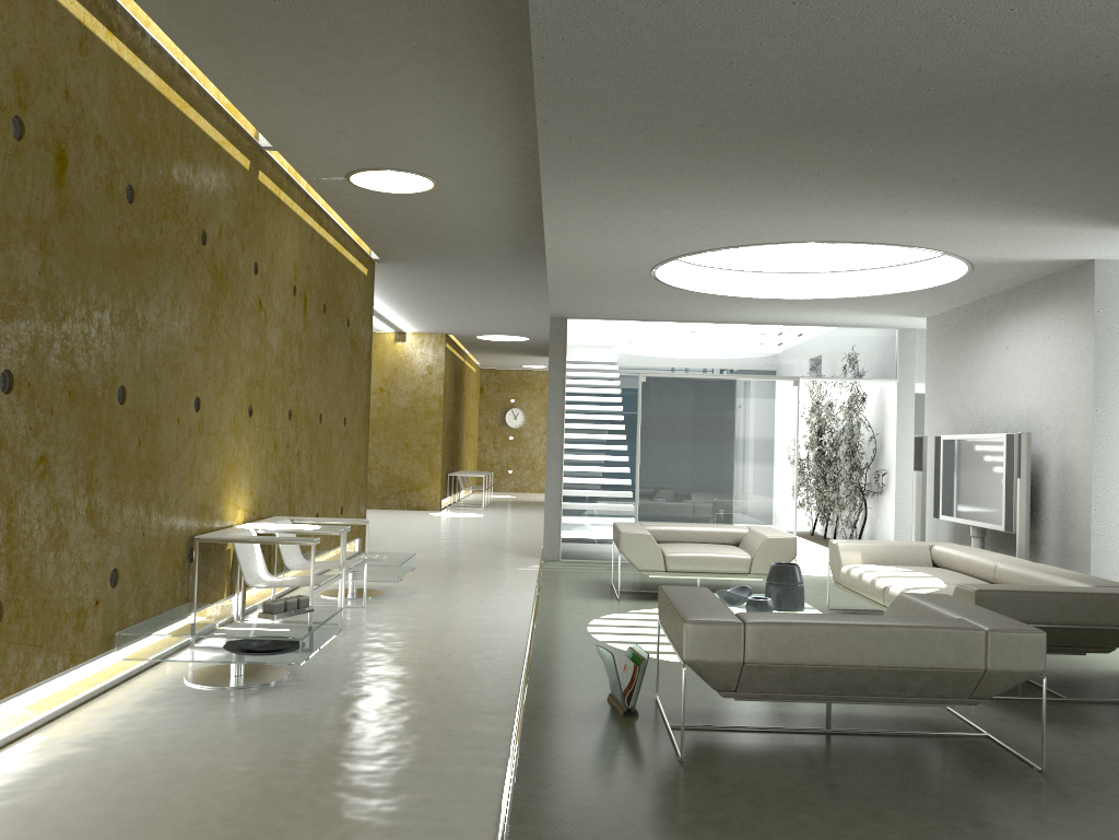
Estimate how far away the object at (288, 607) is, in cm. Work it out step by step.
Edges: (259, 615), (311, 608)
Physical span ≈ 28.6 cm
Apparent span = √((311 − 259)² + (615 − 608)²) = 52 px
Focal length ≈ 970 px
Depth = focal length × physical span / apparent span = 970 × 28.6 / 52 = 533.5 cm
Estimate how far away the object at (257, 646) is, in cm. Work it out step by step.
Edges: (223, 646), (299, 646)
Physical span ≈ 38.7 cm
Apparent span = 299 − 223 = 76 px
Depth = focal length × physical span / apparent span = 970 × 38.7 / 76 = 493.9 cm
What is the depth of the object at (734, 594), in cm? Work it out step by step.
Edges: (718, 597), (752, 590)
Physical span ≈ 23.9 cm
Apparent span = √((752 − 718)² + (597 − 590)²) = 35 px
Depth = focal length × physical span / apparent span = 970 × 23.9 / 35 = 662.4 cm
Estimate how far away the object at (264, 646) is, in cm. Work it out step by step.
Edges: (233, 646), (294, 646)
Physical span ≈ 31.2 cm
Apparent span = 294 − 233 = 61 px
Depth = focal length × physical span / apparent span = 970 × 31.2 / 61 = 496.1 cm
